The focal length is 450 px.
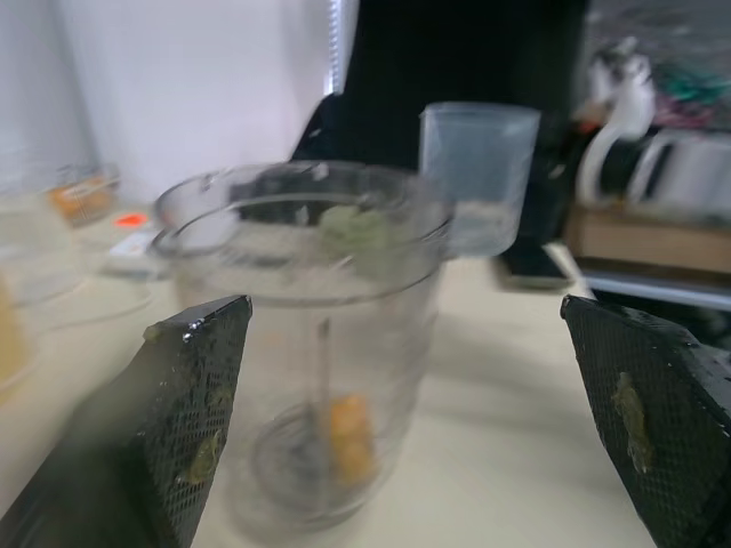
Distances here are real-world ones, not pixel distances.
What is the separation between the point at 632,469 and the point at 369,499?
22.2 centimetres

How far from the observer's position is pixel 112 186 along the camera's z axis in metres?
0.700

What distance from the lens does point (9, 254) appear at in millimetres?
425

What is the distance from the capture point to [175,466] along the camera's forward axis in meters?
0.063

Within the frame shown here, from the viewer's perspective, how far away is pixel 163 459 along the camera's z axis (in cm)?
6.0

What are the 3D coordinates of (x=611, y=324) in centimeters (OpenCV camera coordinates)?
(4.6, 0.9, 8.2)

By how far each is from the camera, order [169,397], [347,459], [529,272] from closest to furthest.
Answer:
[169,397] < [347,459] < [529,272]

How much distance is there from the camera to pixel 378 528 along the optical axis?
252mm

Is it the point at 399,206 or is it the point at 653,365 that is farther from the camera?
the point at 399,206

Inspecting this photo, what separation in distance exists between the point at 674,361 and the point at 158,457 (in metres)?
0.075

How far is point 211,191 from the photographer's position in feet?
0.740

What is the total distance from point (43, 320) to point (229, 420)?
1.381 feet

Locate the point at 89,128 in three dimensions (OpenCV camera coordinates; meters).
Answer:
(-0.569, -0.304, 0.918)

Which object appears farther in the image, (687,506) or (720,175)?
(720,175)

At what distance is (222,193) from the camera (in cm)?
23.0

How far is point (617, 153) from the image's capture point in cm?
34.3

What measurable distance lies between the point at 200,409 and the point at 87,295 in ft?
1.519

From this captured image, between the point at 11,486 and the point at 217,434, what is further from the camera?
the point at 11,486

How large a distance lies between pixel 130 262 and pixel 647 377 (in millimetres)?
514

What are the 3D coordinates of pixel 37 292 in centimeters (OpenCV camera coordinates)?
(-32.2, 1.8, 43.5)

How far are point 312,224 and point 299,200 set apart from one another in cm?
1.7

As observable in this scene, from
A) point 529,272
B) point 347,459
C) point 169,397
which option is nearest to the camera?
point 169,397

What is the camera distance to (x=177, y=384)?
0.063 meters
